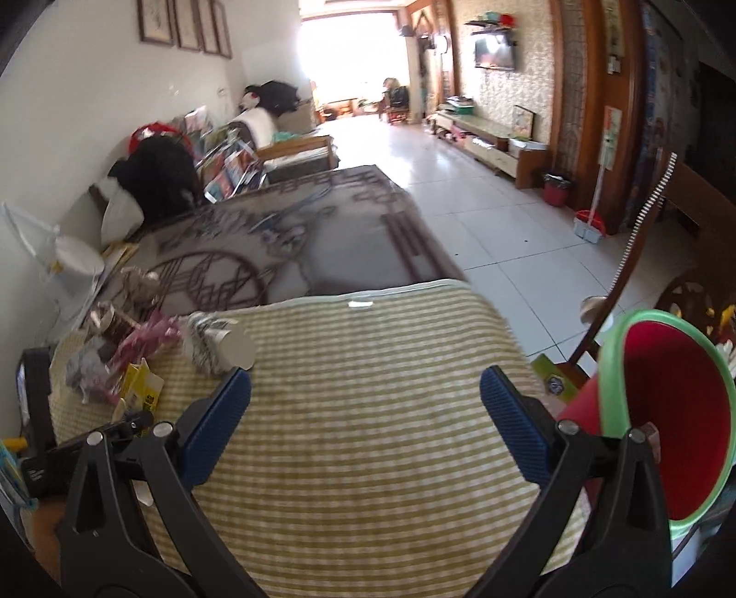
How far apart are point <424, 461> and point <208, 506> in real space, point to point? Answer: 191mm
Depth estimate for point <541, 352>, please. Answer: 1022mm
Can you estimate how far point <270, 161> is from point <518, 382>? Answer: 2079mm
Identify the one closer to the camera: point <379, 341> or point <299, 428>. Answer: point <299, 428>
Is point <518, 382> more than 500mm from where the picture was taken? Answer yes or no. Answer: no
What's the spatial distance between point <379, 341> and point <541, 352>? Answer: 1068mm
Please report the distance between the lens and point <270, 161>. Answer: 1834mm
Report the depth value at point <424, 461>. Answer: 186mm
